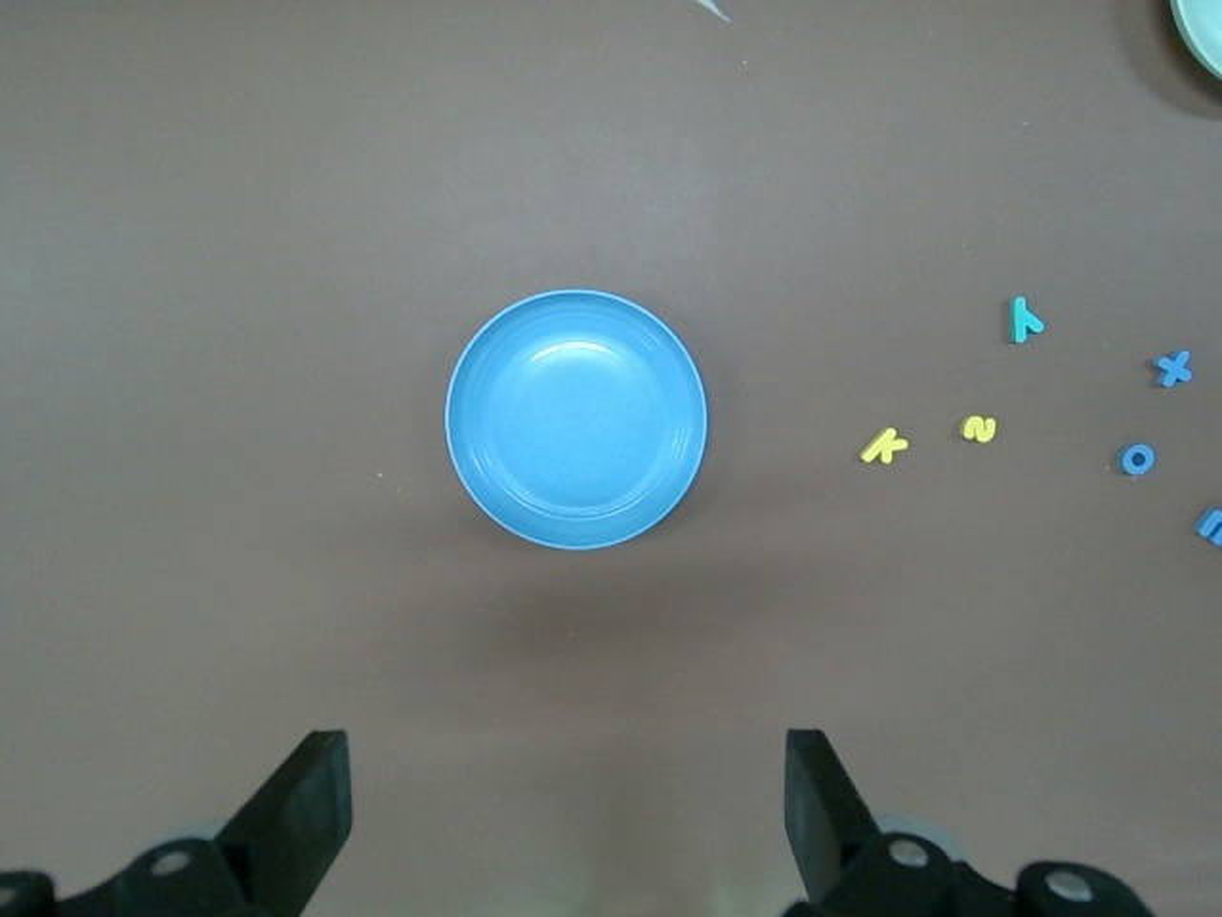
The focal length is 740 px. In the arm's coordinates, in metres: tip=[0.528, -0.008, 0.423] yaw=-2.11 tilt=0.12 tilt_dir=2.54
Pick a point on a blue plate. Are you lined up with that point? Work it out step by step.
Blue plate: at (577, 421)
Spot straight below the gripper: (607, 433)
Error right in the picture ~ -0.023 m
Error up in the picture ~ 0.009 m
Picture right, in the arm's axes = (cos(yaw), sin(yaw)) = (cos(-2.11), sin(-2.11)) = (-0.513, -0.858)
Picture up, in the arm's axes = (-sin(yaw), cos(yaw)) = (0.858, -0.513)
Move = error right * picture right + error up * picture up = -0.023 * (-0.513, -0.858) + 0.009 * (0.858, -0.513) = (0.020, 0.015) m
Goal = tip + move = (0.528, -0.008) + (0.020, 0.015) = (0.548, 0.007) m
Length of the move = sqrt(0.020**2 + 0.015**2) = 0.025 m
Lined up (within 0.02 m)? 0.025 >= 0.02, so no
